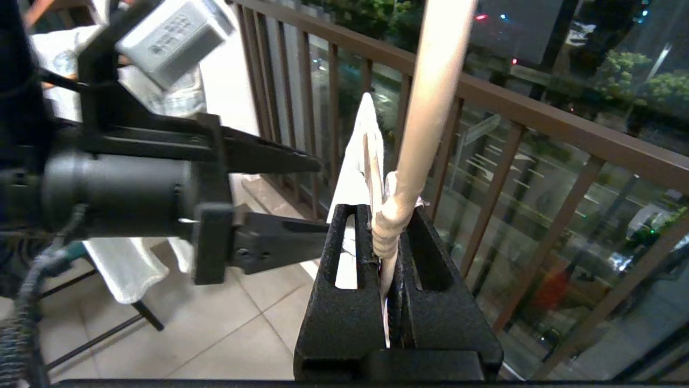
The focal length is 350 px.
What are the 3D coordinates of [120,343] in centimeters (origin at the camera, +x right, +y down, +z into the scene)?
(-91.5, 60.2, 139.0)

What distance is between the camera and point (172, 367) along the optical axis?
130.3 cm

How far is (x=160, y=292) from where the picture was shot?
1.539m

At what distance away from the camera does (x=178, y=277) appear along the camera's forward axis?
1.587 meters

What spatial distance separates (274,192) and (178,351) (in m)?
0.778

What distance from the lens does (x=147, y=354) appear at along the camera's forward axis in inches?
53.03

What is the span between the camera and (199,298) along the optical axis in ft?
4.936

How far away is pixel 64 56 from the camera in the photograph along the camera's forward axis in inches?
27.98

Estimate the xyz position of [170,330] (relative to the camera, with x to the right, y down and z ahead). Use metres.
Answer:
(-0.720, 0.557, 1.411)

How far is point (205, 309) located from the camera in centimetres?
146.3

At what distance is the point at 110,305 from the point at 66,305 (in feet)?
0.702

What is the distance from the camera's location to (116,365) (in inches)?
52.22

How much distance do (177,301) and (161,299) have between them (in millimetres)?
81

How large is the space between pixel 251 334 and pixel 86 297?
0.803 m

